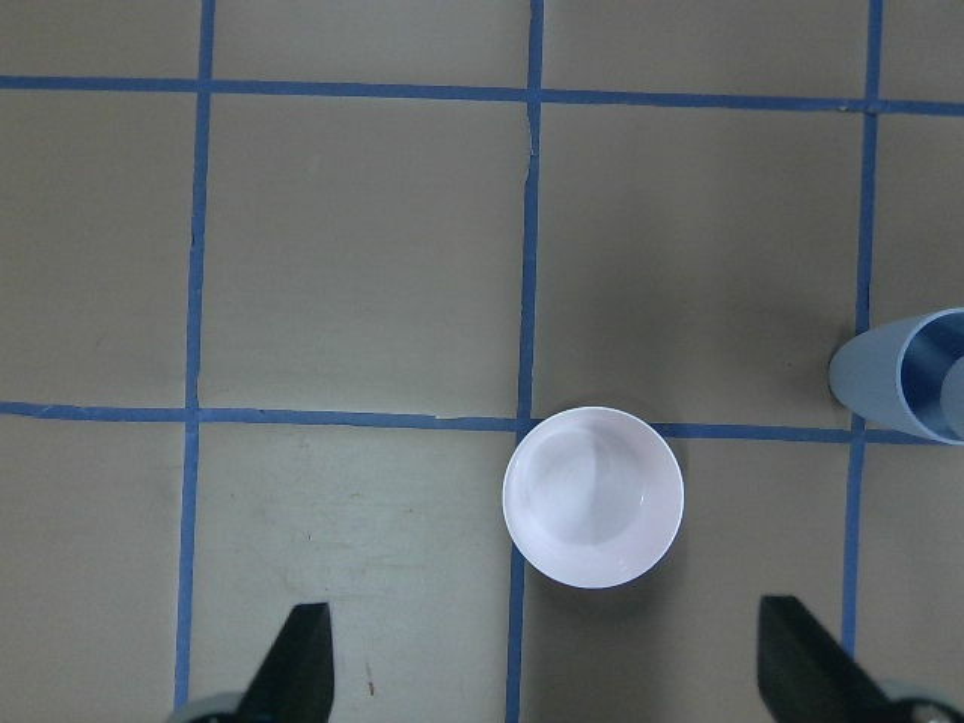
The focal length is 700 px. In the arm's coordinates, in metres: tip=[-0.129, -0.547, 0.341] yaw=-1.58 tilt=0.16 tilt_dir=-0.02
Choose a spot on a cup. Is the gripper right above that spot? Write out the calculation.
Cup: pixel (898, 372)
Going straight down, the gripper lands at: (509, 473)
Offset right in the image ~ 0.222 m
Offset up in the image ~ 0.060 m
Image right, in the arm's axes = (cos(yaw), sin(yaw)) = (cos(-1.58), sin(-1.58)) = (-0.009, -1.000)
Image up, in the arm's axes = (-sin(yaw), cos(yaw)) = (1.000, -0.009)
Move = offset right * image right + offset up * image up = 0.222 * (-0.009, -1.000) + 0.060 * (1.000, -0.009) = (0.058, -0.223) m
Target = tip + move = (-0.129, -0.547) + (0.058, -0.223) = (-0.071, -0.770) m
Distance to move = sqrt(0.058**2 + (-0.223)**2) = 0.230 m
Lined up (within 0.02 m)? 0.230 >= 0.02, so no
